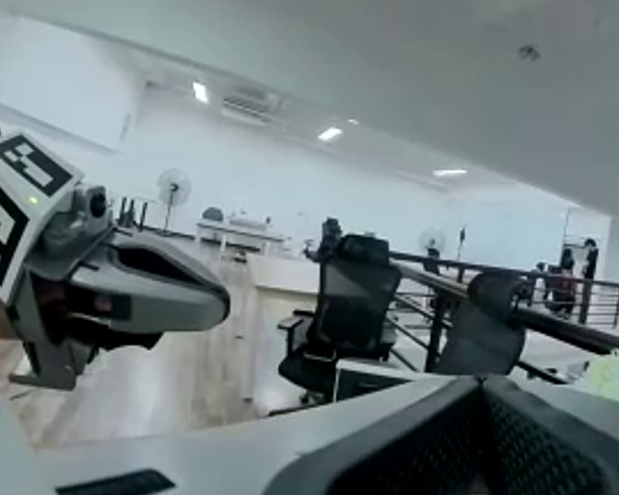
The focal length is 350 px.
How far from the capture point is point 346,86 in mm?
3208

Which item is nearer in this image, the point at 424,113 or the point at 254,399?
the point at 254,399

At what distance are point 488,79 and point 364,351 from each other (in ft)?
10.258

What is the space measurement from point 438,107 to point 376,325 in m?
2.437

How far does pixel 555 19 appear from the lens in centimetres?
227.5

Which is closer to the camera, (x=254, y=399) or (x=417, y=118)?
(x=254, y=399)

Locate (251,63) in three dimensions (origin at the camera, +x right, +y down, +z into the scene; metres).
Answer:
(-0.608, -1.591, 3.094)

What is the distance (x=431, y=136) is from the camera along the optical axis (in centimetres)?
342.6

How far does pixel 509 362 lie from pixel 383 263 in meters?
1.312

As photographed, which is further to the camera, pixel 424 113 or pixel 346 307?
pixel 424 113

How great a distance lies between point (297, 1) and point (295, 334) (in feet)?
9.239

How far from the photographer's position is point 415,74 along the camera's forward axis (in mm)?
3203

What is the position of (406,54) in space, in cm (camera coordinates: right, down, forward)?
(82.2, -193.2, 312.9)

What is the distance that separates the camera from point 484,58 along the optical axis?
10.278 ft

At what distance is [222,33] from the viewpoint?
300.8 centimetres

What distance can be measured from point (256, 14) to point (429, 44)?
168.9 cm

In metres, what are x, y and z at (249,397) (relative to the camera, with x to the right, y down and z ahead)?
(-0.460, 1.023, 2.555)

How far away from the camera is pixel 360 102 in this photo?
10.700ft

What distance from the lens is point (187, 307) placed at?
262mm

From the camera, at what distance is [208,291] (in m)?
0.277

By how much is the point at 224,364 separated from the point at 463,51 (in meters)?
3.746
